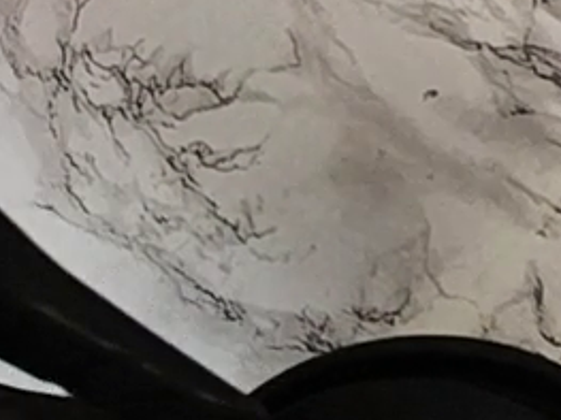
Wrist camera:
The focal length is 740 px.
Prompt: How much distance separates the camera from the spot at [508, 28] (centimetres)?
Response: 25.1 cm or so.

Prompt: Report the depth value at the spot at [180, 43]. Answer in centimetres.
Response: About 28.8 cm.

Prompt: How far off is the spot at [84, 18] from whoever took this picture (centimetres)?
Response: Estimated at 30.8 cm.

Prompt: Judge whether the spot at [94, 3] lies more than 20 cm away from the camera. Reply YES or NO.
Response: YES

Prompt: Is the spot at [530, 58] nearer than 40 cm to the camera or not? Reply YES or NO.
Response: YES

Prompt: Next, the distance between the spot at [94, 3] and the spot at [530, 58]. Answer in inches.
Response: About 7.3 in, straight-line.

